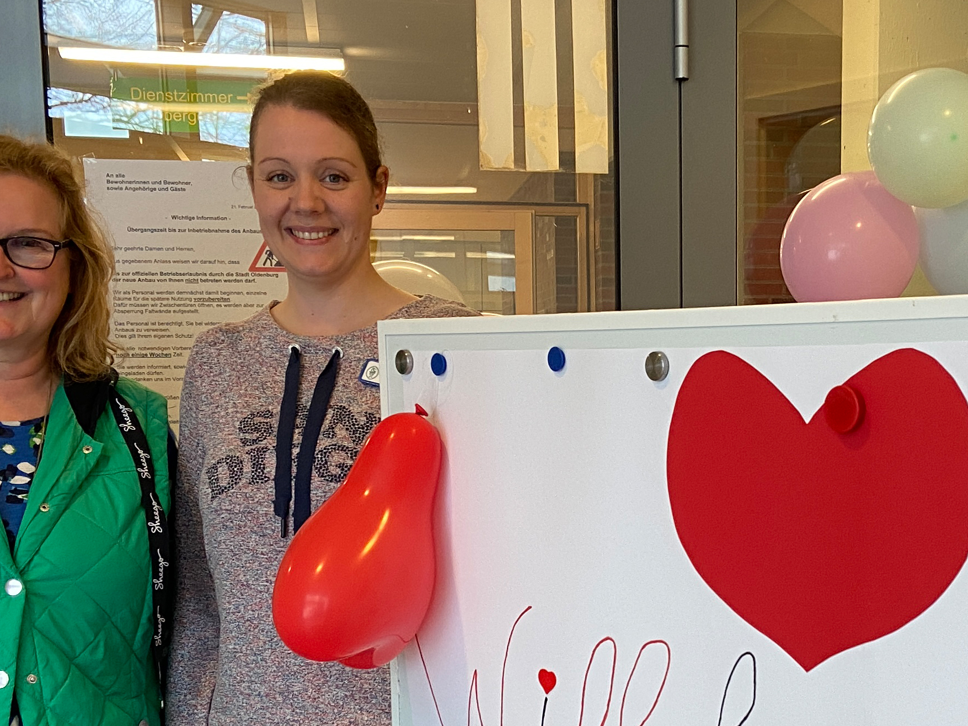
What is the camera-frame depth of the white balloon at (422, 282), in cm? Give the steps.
Edge pixels: (373, 263), (460, 293)
Real size across the line of sight ≈ 13.7 cm
Size in the image = √((460 - 373)² + (293 - 263)²) = 92 px
Focal length ≈ 1370 px
Distance from the camera = focal length · real size / size in the image = 1370 · 13.7 / 92 = 204.0 cm
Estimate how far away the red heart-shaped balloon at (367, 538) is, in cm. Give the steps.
Edge pixels: (440, 437), (285, 645)
Real size across the line of sight ≈ 22.2 cm
Size in the image = √((440 - 285)² + (645 - 437)²) = 259 px
Distance from the camera = focal length · real size / size in the image = 1370 · 22.2 / 259 = 117.4 cm
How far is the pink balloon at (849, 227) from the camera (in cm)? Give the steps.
Edge pixels: (782, 237), (919, 237)
Real size across the line of sight ≈ 14.8 cm
Size in the image = 919 - 782 = 137 px
Distance from the camera = focal length · real size / size in the image = 1370 · 14.8 / 137 = 148.0 cm
